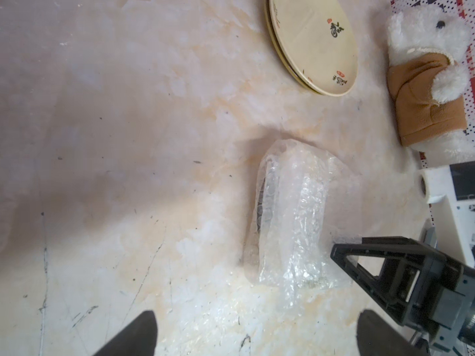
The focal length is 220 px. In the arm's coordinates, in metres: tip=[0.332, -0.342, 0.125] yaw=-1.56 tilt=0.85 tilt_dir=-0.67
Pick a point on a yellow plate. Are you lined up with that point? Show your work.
Yellow plate: pixel (311, 25)
Spot straight below the gripper: (179, 281)
Offset right in the picture: about 0.148 m
Offset up in the picture: about 0.284 m
Picture right, in the arm's axes = (cos(yaw), sin(yaw)) = (cos(-1.56), sin(-1.56)) = (0.011, -1.000)
Picture up, in the arm's axes = (-sin(yaw), cos(yaw)) = (1.000, 0.011)
Move = offset right * picture right + offset up * picture up = 0.148 * (0.011, -1.000) + 0.284 * (1.000, 0.011) = (0.286, -0.145) m
New position = tip + move = (0.332, -0.342) + (0.286, -0.145) = (0.618, -0.487) m
Length of the move = sqrt(0.286^2 + (-0.145)^2) = 0.321 m
Lined up (within 0.02 m)? 0.321 >= 0.02, so no
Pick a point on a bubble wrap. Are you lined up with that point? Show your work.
Bubble wrap: pixel (307, 209)
Spot straight below the gripper: (179, 281)
Offset right in the picture: about 0.107 m
Offset up in the picture: about 0.057 m
Picture right, in the arm's axes = (cos(yaw), sin(yaw)) = (cos(-1.56), sin(-1.56)) = (0.011, -1.000)
Picture up, in the arm's axes = (-sin(yaw), cos(yaw)) = (1.000, 0.011)
Move = offset right * picture right + offset up * picture up = 0.107 * (0.011, -1.000) + 0.057 * (1.000, 0.011) = (0.058, -0.106) m
New position = tip + move = (0.332, -0.342) + (0.058, -0.106) = (0.390, -0.448) m
Length of the move = sqrt(0.058^2 + (-0.106)^2) = 0.121 m
Lined up (within 0.02 m)? 0.121 >= 0.02, so no
